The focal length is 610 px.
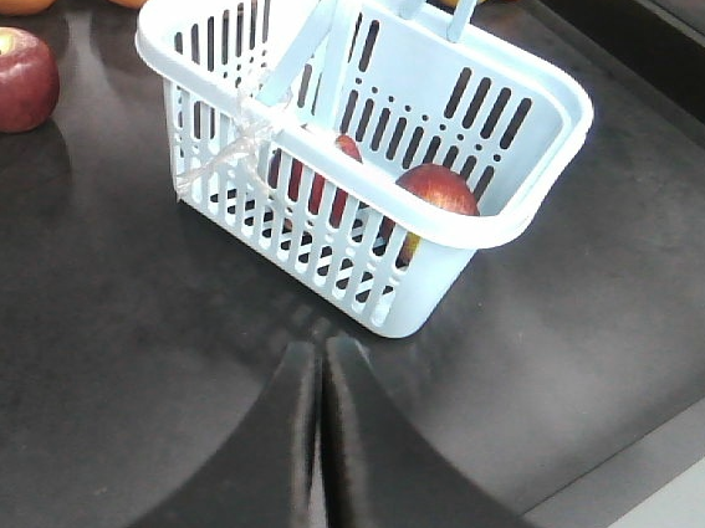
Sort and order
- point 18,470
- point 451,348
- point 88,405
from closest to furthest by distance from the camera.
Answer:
1. point 18,470
2. point 88,405
3. point 451,348

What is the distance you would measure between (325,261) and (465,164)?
181 mm

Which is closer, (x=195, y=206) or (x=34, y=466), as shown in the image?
(x=34, y=466)

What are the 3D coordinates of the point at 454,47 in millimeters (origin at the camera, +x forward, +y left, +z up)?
(455, -75, 161)

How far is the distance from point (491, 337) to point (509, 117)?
16.5 cm

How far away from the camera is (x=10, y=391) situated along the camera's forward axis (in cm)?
36.4

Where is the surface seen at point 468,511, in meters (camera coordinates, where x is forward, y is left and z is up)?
(0.066, -0.012, -0.026)

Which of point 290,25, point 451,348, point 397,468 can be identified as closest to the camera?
point 397,468

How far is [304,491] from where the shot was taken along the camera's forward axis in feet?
0.234

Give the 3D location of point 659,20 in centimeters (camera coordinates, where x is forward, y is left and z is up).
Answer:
(73.4, -36.1, 28.7)

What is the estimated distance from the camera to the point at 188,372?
1.309 ft

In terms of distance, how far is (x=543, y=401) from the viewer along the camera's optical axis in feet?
1.469

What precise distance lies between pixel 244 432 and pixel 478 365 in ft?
1.276

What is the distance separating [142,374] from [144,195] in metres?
0.159

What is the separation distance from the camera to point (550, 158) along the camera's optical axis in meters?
0.388

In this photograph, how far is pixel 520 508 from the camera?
0.398 metres

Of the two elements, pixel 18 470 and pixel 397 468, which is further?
pixel 18 470

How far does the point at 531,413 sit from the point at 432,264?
14.8 cm

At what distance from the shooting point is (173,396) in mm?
386

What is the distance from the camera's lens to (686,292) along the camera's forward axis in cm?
54.7

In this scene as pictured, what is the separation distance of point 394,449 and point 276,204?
340 mm

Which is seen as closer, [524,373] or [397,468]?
[397,468]

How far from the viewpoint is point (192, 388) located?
39.3 centimetres
